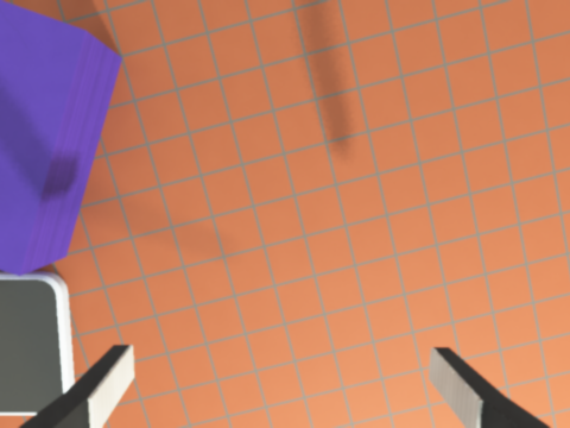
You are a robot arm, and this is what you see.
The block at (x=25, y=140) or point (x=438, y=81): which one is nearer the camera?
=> The block at (x=25, y=140)
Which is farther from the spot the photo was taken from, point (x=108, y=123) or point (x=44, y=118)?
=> Point (x=108, y=123)
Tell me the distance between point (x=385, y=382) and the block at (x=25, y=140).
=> ~20.6 centimeters
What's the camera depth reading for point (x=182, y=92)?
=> ~17.1 centimeters
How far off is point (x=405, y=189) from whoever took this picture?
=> ~18.2 centimeters
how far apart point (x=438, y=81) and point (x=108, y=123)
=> ~16.3 centimeters
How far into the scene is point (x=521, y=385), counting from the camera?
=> ~19.7 centimeters
